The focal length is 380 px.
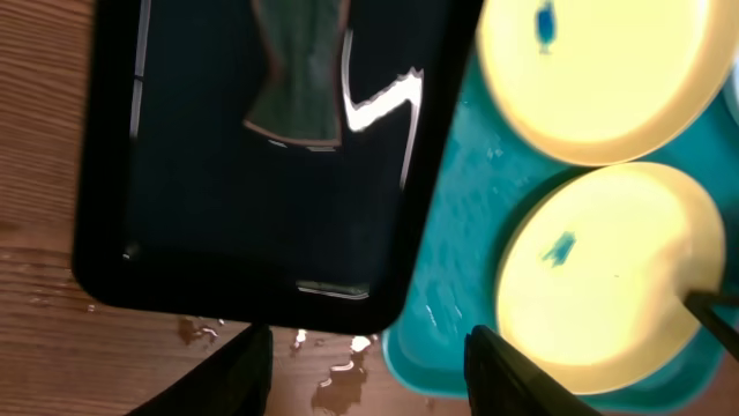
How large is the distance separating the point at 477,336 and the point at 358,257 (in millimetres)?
176

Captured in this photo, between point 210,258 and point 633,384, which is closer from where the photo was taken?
point 210,258

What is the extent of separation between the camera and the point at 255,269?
253 mm

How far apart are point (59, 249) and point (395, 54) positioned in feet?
0.796

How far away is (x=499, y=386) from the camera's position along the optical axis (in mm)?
74

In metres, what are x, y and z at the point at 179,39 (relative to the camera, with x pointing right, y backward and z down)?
(-0.110, -0.213, -0.097)

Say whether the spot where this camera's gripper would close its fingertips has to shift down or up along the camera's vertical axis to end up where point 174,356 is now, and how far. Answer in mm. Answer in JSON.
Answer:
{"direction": "down", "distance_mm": 70}

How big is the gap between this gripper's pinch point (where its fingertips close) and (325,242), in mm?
163

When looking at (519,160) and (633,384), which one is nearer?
(519,160)

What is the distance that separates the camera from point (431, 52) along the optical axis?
23.5 centimetres

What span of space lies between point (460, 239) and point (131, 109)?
0.227 metres

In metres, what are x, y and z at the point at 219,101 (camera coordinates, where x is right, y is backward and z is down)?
(-0.091, -0.225, -0.065)

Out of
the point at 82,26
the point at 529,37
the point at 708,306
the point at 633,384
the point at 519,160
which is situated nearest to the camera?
the point at 82,26

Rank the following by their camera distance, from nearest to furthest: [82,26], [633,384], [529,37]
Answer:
[82,26] → [529,37] → [633,384]

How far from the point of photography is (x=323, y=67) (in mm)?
228

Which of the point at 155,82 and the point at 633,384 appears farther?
the point at 633,384

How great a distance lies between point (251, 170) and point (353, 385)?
0.592ft

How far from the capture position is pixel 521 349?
11.92 inches

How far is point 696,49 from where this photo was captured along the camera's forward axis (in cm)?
25.8

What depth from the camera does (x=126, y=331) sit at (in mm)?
252

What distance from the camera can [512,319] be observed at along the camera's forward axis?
0.294 meters

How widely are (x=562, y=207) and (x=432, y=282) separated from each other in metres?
0.112

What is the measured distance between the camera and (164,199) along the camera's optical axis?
0.764 ft

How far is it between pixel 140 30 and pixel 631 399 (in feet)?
1.522

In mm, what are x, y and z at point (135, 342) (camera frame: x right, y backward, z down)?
(-161, -254, 91)

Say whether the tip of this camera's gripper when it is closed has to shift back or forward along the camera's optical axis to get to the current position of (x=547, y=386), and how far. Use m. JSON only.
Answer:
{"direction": "back", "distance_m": 0.032}

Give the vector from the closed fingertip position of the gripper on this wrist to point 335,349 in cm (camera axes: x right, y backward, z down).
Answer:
(-2.5, -18.5, 7.1)
